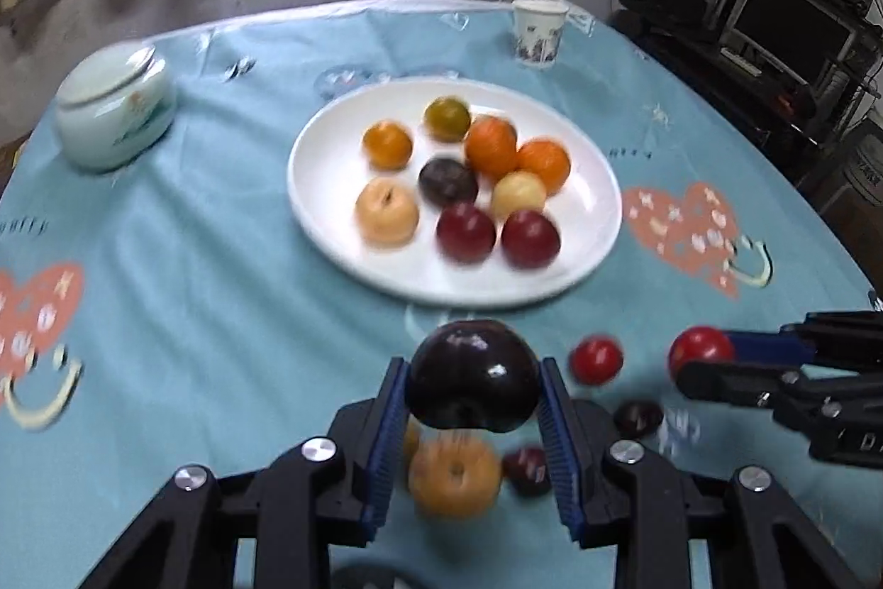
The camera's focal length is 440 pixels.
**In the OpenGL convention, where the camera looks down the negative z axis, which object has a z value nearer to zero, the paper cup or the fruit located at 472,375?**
The fruit.

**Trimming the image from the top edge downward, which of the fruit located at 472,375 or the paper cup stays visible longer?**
The fruit.

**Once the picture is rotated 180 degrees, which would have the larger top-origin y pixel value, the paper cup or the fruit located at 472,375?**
The paper cup.

